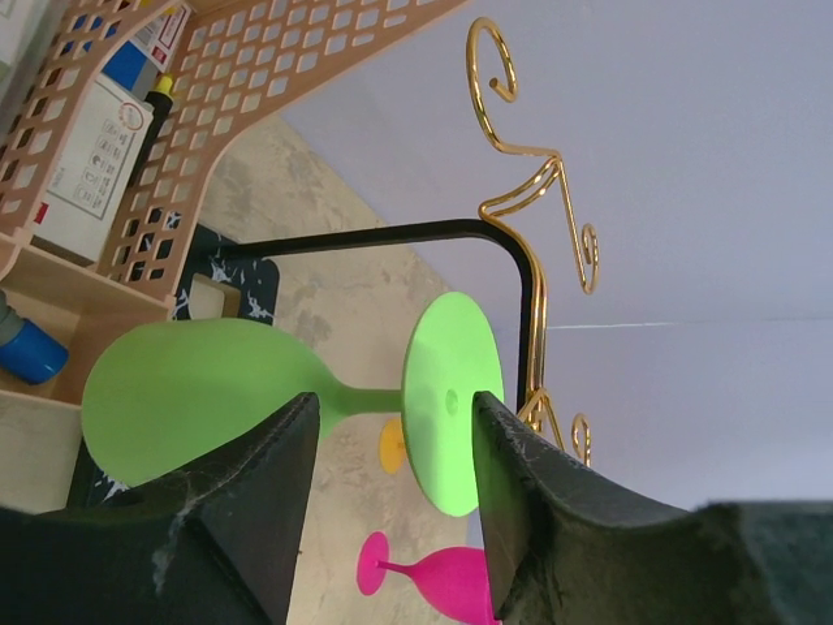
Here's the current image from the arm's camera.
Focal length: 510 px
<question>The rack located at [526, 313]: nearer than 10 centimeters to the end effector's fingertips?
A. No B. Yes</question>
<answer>A.</answer>
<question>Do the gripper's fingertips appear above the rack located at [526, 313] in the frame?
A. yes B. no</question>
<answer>B.</answer>
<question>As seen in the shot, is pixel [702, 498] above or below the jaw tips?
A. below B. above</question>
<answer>A.</answer>
